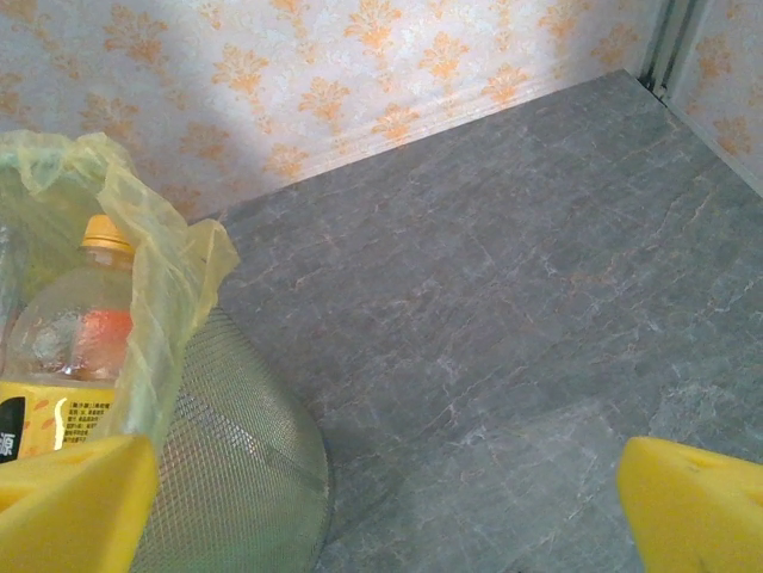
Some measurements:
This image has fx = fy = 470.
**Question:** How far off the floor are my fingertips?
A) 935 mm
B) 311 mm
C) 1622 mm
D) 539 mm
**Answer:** B)

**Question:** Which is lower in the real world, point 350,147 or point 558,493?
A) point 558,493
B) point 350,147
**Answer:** A)

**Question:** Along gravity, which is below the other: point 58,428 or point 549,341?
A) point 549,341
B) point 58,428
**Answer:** A)

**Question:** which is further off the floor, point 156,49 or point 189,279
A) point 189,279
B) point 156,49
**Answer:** A)

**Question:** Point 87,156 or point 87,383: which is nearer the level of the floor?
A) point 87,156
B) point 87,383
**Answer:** B)

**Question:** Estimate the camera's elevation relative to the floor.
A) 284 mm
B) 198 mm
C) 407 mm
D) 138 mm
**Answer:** C)

